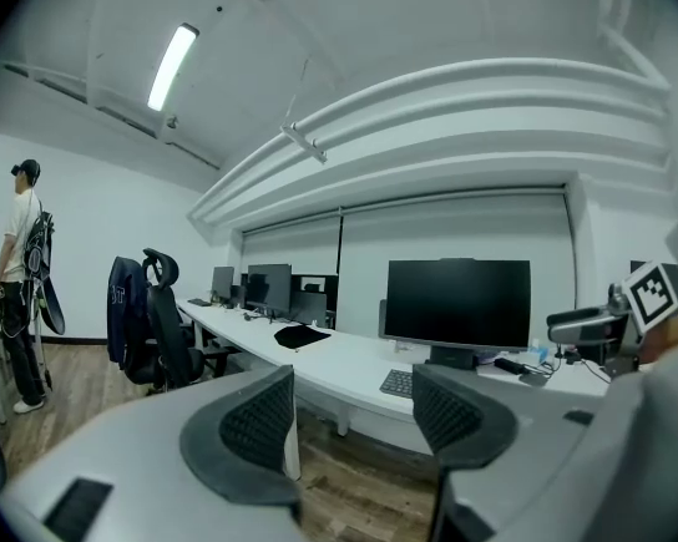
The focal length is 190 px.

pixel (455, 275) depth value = 62 centimetres
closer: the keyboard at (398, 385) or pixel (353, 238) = the keyboard at (398, 385)
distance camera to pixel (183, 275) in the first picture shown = 267 centimetres
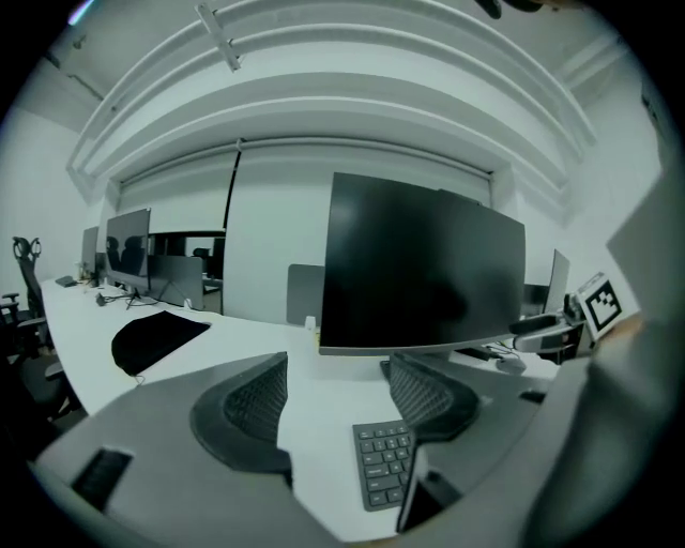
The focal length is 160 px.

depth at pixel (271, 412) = 7 centimetres
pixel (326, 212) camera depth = 85 centimetres
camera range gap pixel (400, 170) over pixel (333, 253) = 59 centimetres
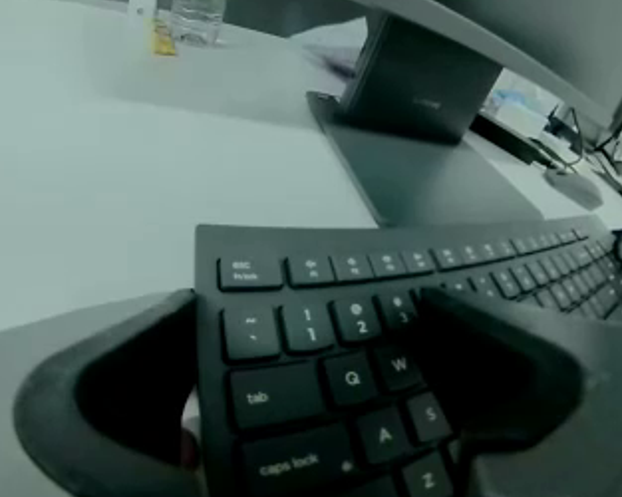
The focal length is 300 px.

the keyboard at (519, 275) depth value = 14 centimetres
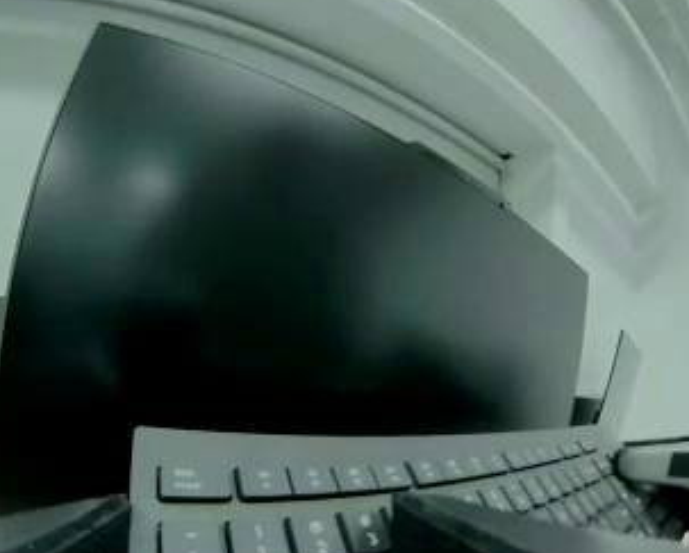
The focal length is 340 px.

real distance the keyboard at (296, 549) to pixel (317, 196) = 18 centimetres
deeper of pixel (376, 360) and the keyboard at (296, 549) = pixel (376, 360)
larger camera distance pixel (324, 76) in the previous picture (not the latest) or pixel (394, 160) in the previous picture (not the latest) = pixel (324, 76) in the previous picture (not the latest)
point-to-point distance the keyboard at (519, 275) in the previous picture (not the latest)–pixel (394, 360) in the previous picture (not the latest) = 9 centimetres
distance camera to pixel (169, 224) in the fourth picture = 16 centimetres
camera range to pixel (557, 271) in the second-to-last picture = 15 centimetres
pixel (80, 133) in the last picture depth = 13 centimetres
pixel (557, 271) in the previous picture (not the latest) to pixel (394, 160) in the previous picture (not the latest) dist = 14 centimetres
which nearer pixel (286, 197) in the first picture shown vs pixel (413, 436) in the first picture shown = pixel (413, 436) in the first picture shown
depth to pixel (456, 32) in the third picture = 14 centimetres
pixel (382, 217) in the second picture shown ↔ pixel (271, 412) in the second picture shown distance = 29 centimetres
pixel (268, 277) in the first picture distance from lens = 155 centimetres
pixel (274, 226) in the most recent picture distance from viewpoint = 19 centimetres
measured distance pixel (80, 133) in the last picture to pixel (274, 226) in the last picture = 11 centimetres
